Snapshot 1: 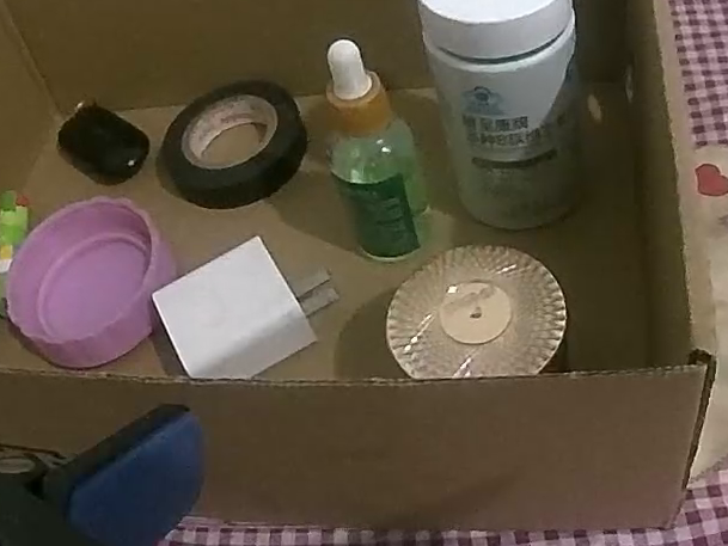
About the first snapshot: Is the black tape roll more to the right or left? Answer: left
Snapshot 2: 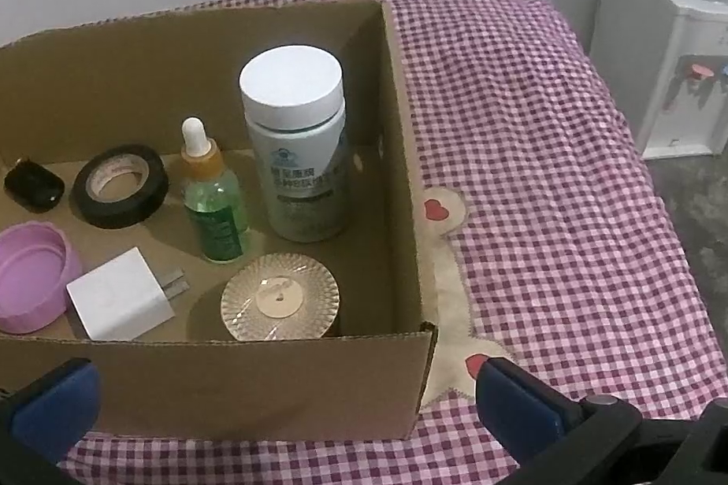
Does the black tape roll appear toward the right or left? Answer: left
